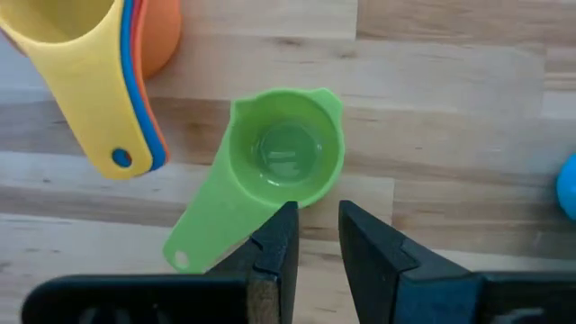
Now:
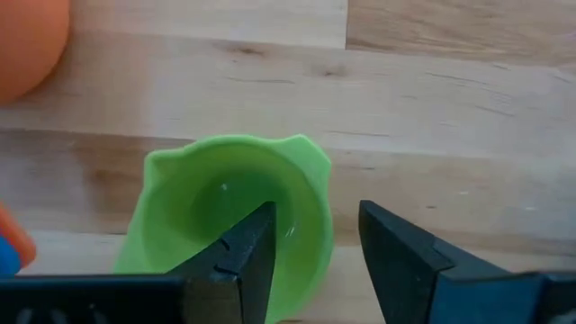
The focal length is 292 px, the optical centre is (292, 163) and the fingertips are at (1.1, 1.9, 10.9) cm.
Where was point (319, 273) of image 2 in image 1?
[330, 182]
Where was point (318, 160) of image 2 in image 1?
[335, 103]
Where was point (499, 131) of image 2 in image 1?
[470, 94]
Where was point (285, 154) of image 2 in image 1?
[315, 100]
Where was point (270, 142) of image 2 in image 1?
[305, 92]
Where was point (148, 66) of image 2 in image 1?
[227, 54]
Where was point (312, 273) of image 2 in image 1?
[326, 181]
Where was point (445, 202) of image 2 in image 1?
[429, 144]
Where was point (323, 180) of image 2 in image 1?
[338, 115]
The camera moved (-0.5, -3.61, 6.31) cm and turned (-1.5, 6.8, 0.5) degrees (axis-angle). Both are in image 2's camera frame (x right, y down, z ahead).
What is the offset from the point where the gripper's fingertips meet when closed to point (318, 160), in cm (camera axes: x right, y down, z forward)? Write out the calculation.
Match in image 1: (335, 103)
Lens distortion: small
With the camera's turn undone = (335, 103) rotated by (1.5, -6.8, -0.5) degrees = (300, 95)
Parallax in y = 95 - 160 = -65 px
Pixels from centre = 95 - 163 = -68 px
Depth = (focal length * move down - pixels from centre * move ahead) / parallax = (292 * (-3.61) - (-68) * 6.31) / (-65) = (-1054.12 - (-429.08)) / (-65) = -625.04 / (-65) = 9.6 cm
Right of the camera = (x - centre x) * depth / focal length = (318 - 292) * 9.6 / 292 = 0.9 cm
Down from the camera = (y - centre y) * depth / focal length = (160 - 163) * 9.6 / 292 = -0.1 cm
From the fingertips = (right, down, depth) - fingertips = (0.9, -0.1, 9.6) - (1.1, 1.9, 10.9) = (-0.2, -2.0, -1.3) cm
Between the fingers? no
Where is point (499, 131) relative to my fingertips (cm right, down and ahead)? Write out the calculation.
Match in image 1: (470, 94)
Lens distortion: small
With the camera's turn undone = (470, 94) rotated by (1.5, -6.8, -0.5) degrees = (426, 89)
Parallax in x = 426 - 499 = -73 px
Pixels from centre = 426 - 292 = 134 px
Depth = (focal length * move right - pixels from centre * move ahead) / parallax = (292 * (-0.5) - 134 * 6.31) / (-73) = (-146 - 845.54) / (-73) = -991.54 / (-73) = 13.6 cm
Right of the camera: about 9.8 cm
Down from the camera: about -1.5 cm
From the fingertips = (right, down, depth) - fingertips = (9.8, -1.5, 13.6) - (1.1, 1.9, 10.9) = (8.7, -3.4, 2.7) cm
Between the fingers? no
